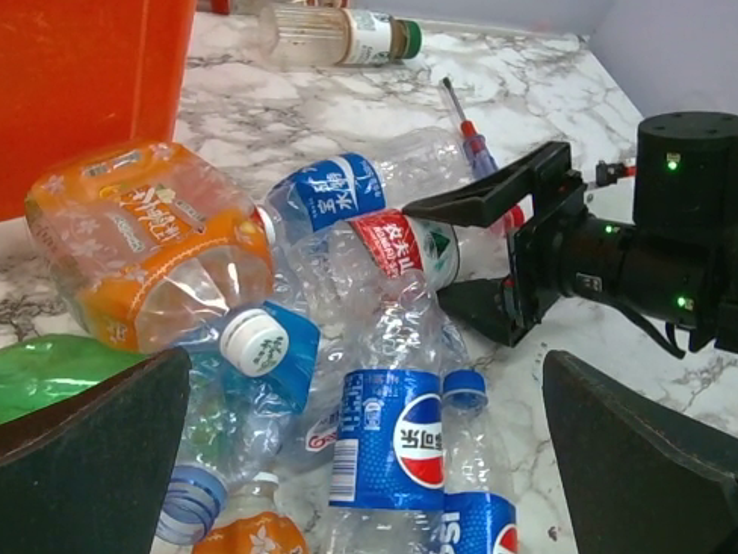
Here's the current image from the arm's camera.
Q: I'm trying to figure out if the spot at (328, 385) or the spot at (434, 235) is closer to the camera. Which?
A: spot at (328, 385)
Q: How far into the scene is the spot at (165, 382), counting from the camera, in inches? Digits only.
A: 5.3
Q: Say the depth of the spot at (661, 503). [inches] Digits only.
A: 3.2
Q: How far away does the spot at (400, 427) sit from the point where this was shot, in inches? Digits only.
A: 12.8
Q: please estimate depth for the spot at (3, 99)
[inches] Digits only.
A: 13.1
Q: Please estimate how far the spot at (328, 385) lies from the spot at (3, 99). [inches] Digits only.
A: 9.6
